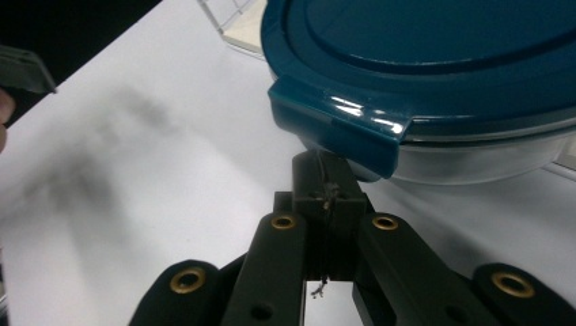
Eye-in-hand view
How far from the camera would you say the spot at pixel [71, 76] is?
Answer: about 15 inches
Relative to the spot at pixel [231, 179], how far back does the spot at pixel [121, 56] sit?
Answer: about 7 inches
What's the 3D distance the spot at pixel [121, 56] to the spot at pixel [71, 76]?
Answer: about 3 inches
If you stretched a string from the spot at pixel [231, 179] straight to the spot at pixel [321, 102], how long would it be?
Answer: about 5 inches
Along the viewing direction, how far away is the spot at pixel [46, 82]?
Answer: about 7 inches
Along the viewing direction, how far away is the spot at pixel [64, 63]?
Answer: about 17 inches
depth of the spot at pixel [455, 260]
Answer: about 5 inches
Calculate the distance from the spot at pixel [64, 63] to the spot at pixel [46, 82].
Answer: about 12 inches
